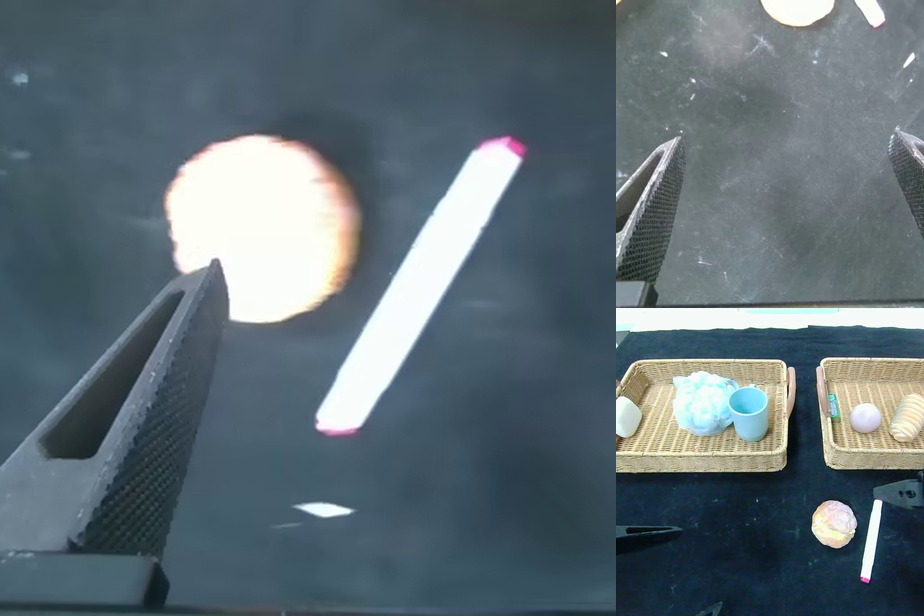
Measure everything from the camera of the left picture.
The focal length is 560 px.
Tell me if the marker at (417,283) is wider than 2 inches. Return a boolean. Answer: false
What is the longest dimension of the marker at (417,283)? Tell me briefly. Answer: 6.5 inches, roughly.
